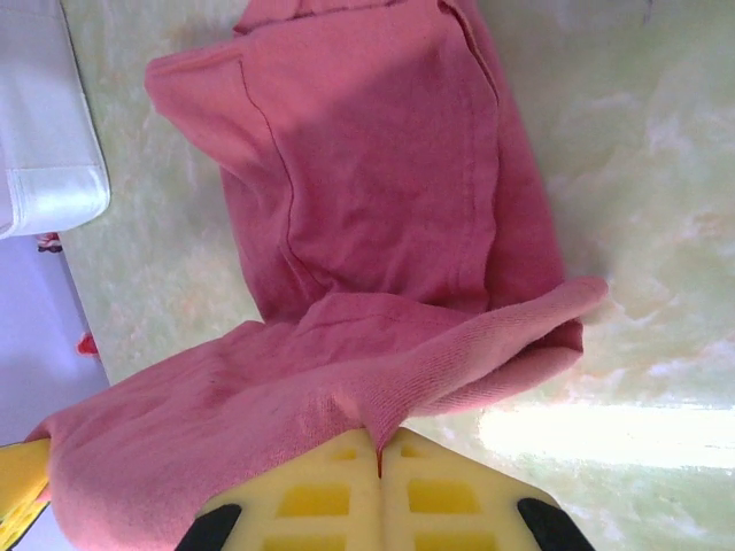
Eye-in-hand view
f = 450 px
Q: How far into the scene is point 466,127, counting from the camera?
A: 0.220 m.
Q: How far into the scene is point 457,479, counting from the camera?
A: 0.071 m.
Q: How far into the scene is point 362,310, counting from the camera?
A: 0.264 m.
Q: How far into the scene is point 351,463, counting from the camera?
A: 0.076 m.
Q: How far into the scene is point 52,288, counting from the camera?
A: 0.695 m.
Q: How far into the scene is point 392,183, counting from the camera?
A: 0.256 m.
